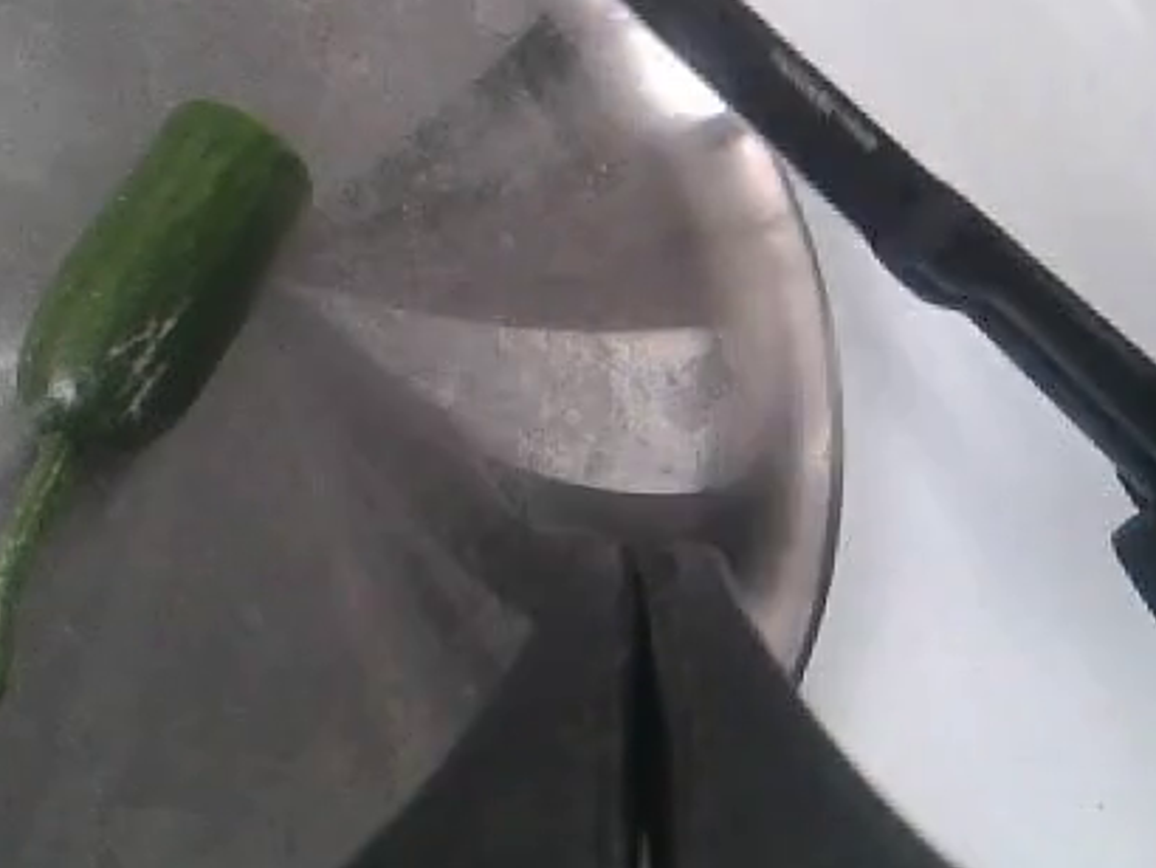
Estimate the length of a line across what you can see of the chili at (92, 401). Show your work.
Actual size ≈ 2.2 cm
Opposite edges: (21, 355), (149, 438)
Size in pixels = √((149 − 21)² + (438 − 355)²) = 153 px
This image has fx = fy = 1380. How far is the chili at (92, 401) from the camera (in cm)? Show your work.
Distance = focal length × actual size / size in pixels = 1380 × 2.2 / 153 = 19.8 cm
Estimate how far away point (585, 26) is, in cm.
31.8
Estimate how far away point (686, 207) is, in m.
0.312
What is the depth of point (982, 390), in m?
0.350
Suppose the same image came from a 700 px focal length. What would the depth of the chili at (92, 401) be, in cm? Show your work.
Distance = focal length × actual size / size in pixels = 700 × 2.2 / 153 = 10.1 cm
